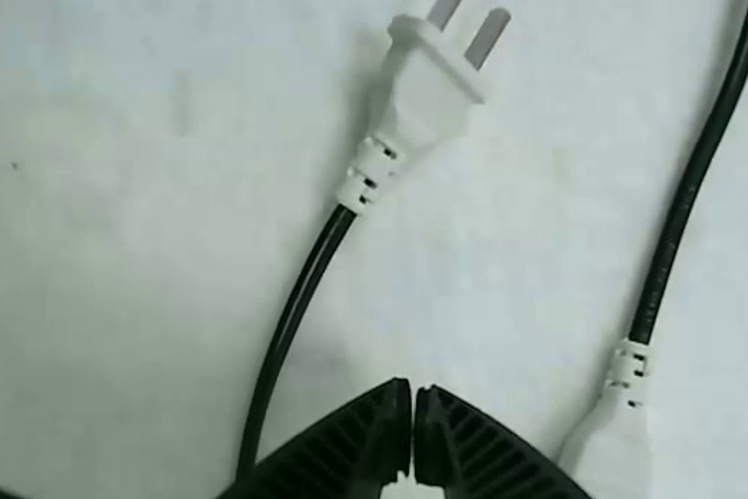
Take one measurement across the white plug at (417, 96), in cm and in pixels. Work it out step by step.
True size ≈ 2.1 cm
Opposite edges: (376, 83), (468, 112)
Apparent size = sqrt((468 - 376)^2 + (112 - 83)^2) = 96 px
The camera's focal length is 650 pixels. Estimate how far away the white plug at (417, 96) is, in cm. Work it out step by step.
Depth = focal length * true size / apparent size = 650 * 2.1 / 96 = 14.2 cm
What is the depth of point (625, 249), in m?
0.16
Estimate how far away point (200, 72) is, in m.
0.15
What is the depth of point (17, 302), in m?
0.14
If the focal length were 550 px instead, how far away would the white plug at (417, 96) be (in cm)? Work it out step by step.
Depth = focal length * true size / apparent size = 550 * 2.1 / 96 = 12.0 cm
